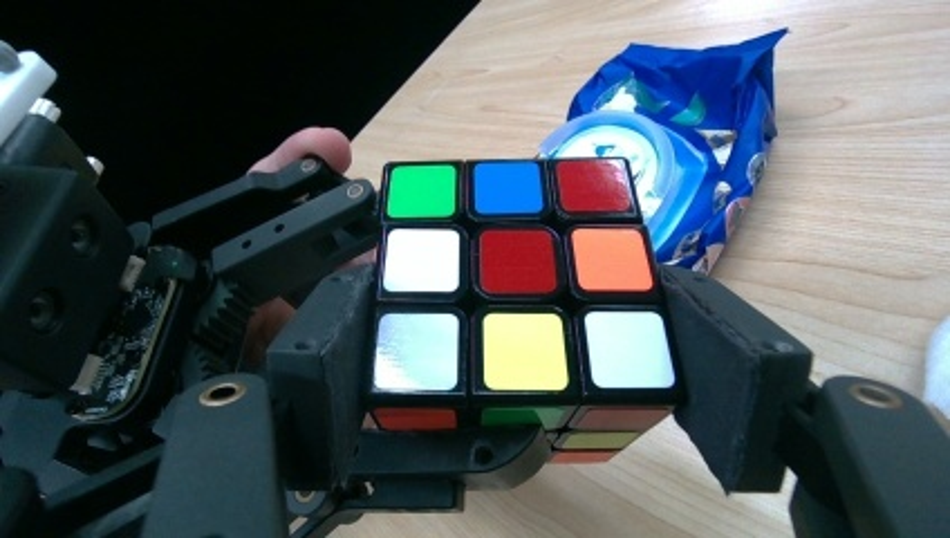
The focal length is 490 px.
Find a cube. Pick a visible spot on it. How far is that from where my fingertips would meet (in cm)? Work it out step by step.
Where the fingertips would meet: at (512, 306), depth ≈ 11.2 cm
Cube: at (516, 279), depth ≈ 9.1 cm
Forward = object depth - fingertip depth = 9.1 - 11.2 = -2.1 cm
Right of the fingertips ≈ -0.1 cm
Down from the fingertips ≈ -0.7 cm
Distance = sqrt(forward^2 + right^2 + down^2) = sqrt((-2.1)^2 + (-0.1)^2 + (-0.7)^2) = 2.2 cm
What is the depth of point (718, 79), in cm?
24.3
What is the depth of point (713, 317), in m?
0.08
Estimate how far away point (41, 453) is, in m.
0.11
